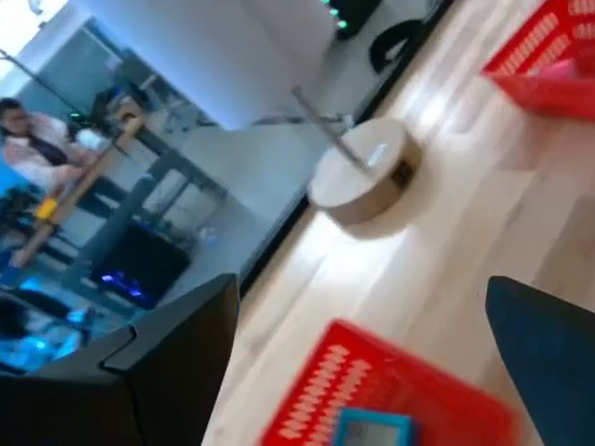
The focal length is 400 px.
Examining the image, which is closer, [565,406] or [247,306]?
[565,406]

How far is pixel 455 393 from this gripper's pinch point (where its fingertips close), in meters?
0.174

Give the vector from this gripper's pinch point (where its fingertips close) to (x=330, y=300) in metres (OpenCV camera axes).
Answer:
(0.017, 0.060, 0.304)

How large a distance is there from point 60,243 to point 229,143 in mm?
1608

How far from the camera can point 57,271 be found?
9.606 ft

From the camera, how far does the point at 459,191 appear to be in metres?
0.378

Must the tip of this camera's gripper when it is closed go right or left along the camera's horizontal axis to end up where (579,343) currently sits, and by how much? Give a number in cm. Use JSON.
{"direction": "right", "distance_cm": 3.3}

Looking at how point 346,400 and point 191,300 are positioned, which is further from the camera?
point 346,400

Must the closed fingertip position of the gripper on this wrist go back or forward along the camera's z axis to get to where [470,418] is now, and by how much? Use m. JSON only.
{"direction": "forward", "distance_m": 0.139}

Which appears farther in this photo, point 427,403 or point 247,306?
point 247,306

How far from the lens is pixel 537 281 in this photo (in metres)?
0.274

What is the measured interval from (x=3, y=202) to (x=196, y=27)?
314.3 cm

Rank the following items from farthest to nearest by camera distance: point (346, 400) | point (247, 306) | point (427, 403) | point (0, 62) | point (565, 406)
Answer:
1. point (0, 62)
2. point (247, 306)
3. point (346, 400)
4. point (427, 403)
5. point (565, 406)

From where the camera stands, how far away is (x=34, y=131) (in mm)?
2822

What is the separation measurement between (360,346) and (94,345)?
10.19 inches

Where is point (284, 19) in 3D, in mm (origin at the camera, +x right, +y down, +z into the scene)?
(-10, -165, 325)

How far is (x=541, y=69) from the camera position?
349mm

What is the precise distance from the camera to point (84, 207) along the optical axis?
9.645 ft

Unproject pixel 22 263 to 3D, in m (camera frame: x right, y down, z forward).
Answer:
(-1.860, 0.275, 2.824)

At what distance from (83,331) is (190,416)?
11.219 ft

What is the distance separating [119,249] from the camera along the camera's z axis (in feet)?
9.408

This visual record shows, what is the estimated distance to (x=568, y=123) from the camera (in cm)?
33.5

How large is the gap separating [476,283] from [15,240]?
3271 millimetres

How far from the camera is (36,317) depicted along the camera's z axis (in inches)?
113.55

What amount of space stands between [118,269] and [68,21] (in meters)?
1.808

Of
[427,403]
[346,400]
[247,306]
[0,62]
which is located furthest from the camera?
[0,62]

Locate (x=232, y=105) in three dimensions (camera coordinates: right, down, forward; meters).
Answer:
(-0.058, -0.105, 0.364)
